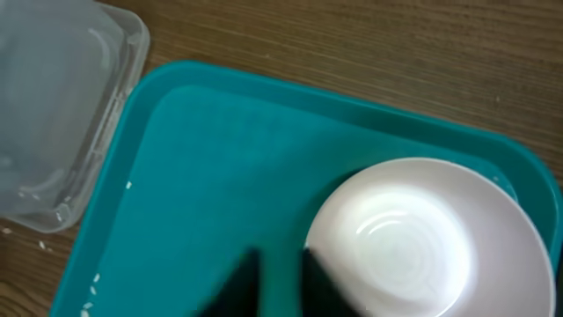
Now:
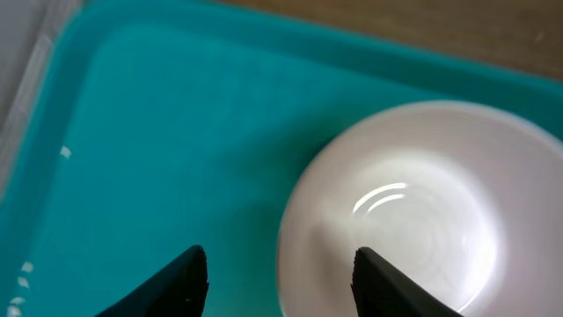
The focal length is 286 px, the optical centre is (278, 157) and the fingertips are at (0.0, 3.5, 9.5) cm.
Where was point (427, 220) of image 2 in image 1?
[417, 241]
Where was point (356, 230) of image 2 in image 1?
[360, 247]
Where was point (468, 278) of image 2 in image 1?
[448, 288]
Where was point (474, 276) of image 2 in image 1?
[453, 287]
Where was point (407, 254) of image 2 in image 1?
[400, 267]
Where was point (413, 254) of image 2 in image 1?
[404, 268]
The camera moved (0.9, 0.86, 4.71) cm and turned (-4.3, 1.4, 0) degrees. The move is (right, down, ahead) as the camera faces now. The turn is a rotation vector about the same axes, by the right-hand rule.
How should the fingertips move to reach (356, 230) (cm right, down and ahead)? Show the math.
Match in image 1: (360, 247)
Lens distortion: small
Corrected for the turn = (360, 247) rotated by (4.3, -1.4, 0) degrees = (351, 223)
Shift in y = 223 - 230 = -7 px, too small to triangulate
Depth by eye ≈ 14.3 cm
Right of the camera = (x - centre x) · depth / focal length = (356 - 278) · 14.3 / 286 = 3.9 cm
Down from the camera = (y - centre y) · depth / focal length = (230 - 157) · 14.3 / 286 = 3.7 cm
From the fingertips = (right, down, depth) - fingertips = (3.9, 3.7, 14.3) - (0.0, 3.5, 9.5) = (3.9, 0.2, 4.8) cm
Would the fingertips close on that exact spot? no
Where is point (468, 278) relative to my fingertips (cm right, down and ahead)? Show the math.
Match in image 1: (448, 288)
Lens distortion: small
Corrected for the turn = (448, 288) rotated by (4.3, -1.4, 0) degrees = (434, 261)
Shift in x = 434 - 468 = -34 px
Pixels from centre = 434 - 278 = 156 px
Depth = (focal length · move right - pixels from centre · move ahead) / shift = (286 · 0.9 - 156 · 4.71) / (-34) = (257.4 - 734.76) / (-34) = -477.36 / (-34) = 14.0 cm
Right of the camera ≈ 9.4 cm
Down from the camera ≈ 6.1 cm
From the fingertips = (right, down, depth) - fingertips = (9.4, 6.1, 14.0) - (0.0, 3.5, 9.5) = (9.4, 2.6, 4.5) cm
Would the fingertips close on that exact spot? no
